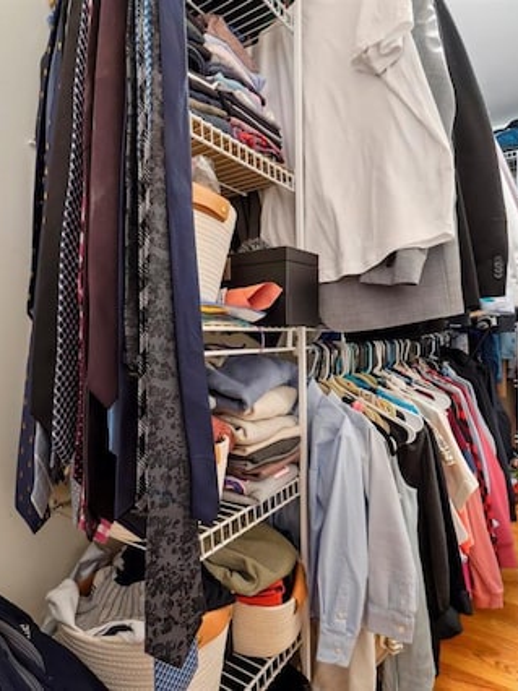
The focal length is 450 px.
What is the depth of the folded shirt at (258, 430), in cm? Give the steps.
Opposite edges: (232, 430), (297, 425)
Real size ≈ 12.7 cm
Apparent size = sqrt((297 - 232)^2 + (430 - 425)^2) = 65 px
Depth = focal length * real size / apparent size = 450 * 12.7 / 65 = 87.9 cm
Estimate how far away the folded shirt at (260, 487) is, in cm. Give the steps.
Opposite edges: (222, 491), (297, 478)
Real size ≈ 14.5 cm
Apparent size = sqrt((297 - 222)^2 + (491 - 478)^2) = 76 px
Depth = focal length * real size / apparent size = 450 * 14.5 / 76 = 85.9 cm
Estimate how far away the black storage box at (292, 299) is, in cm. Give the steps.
Opposite edges: (224, 284), (319, 284)
Real size ≈ 19.7 cm
Apparent size = 319 - 224 = 95 px
Depth = focal length * real size / apparent size = 450 * 19.7 / 95 = 93.3 cm
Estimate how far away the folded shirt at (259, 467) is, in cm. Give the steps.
Opposite edges: (227, 467), (298, 461)
Real size ≈ 14.0 cm
Apparent size = sqrt((298 - 227)^2 + (467 - 461)^2) = 71 px
Depth = focal length * real size / apparent size = 450 * 14.0 / 71 = 88.7 cm
